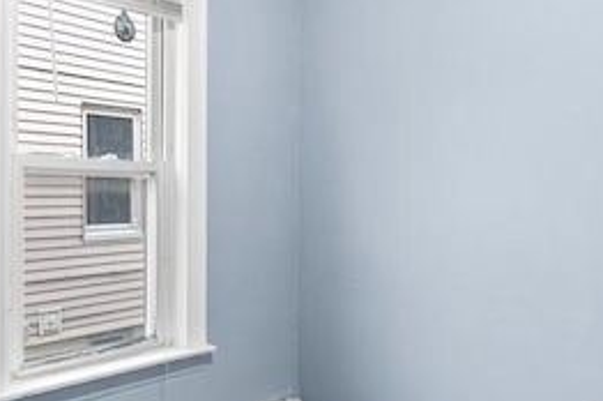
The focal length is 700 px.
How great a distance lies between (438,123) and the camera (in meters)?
3.21

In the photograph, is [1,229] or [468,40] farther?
[468,40]

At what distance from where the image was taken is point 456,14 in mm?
3168

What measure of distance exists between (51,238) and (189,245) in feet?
2.14

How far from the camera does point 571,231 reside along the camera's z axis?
2847mm

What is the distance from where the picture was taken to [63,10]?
8.51ft

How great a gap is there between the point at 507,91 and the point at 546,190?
0.45 metres

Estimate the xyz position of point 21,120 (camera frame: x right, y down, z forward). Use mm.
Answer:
(-996, -280, 2450)

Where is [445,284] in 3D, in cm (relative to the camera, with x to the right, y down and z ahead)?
(64, 38, 317)

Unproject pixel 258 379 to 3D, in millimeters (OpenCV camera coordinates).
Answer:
(-215, 878, 3395)

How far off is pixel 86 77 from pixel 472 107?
1633mm

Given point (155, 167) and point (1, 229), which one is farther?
point (155, 167)

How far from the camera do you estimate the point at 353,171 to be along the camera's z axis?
3.47 meters

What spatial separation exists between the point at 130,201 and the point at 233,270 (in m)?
0.63

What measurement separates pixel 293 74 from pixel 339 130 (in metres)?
0.39

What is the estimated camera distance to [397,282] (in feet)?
10.9

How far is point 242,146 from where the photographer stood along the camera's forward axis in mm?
3330

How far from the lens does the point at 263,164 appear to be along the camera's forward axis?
345cm

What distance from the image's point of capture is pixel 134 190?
2.95 meters

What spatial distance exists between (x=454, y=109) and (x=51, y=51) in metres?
1.71
